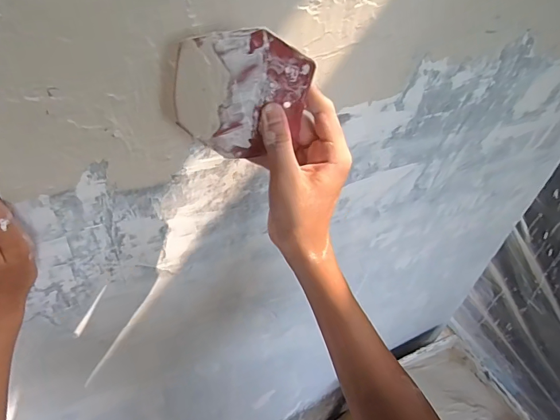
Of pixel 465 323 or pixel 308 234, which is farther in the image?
pixel 465 323

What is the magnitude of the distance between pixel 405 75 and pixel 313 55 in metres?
0.127

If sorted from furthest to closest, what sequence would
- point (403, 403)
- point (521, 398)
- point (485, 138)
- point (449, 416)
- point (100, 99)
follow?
point (521, 398)
point (449, 416)
point (485, 138)
point (403, 403)
point (100, 99)

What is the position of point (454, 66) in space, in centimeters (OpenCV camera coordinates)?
(20.1, -16.5, 45.8)

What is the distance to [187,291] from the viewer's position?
49.1 centimetres

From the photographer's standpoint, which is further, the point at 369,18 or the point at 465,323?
the point at 465,323

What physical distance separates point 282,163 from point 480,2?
0.311 metres

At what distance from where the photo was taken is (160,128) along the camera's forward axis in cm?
33.3

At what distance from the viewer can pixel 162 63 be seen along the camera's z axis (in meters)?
0.299

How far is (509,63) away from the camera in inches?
19.64

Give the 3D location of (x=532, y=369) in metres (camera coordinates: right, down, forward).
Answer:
(0.806, 0.509, 1.274)

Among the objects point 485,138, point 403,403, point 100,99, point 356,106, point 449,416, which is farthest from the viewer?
point 449,416

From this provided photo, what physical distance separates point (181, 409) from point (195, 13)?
67.2 centimetres

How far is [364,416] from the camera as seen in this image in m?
0.346

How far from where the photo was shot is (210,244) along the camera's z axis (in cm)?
45.4

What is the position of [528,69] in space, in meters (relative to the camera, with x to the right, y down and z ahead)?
(0.326, -0.185, 0.524)

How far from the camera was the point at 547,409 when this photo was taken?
1.280 m

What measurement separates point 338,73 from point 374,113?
0.082 meters

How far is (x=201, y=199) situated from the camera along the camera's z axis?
1.333 ft

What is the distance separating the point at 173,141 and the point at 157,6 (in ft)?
0.357

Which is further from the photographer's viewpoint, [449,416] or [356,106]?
[449,416]

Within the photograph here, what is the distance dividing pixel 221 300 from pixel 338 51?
343 mm

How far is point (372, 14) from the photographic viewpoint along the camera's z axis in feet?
1.184
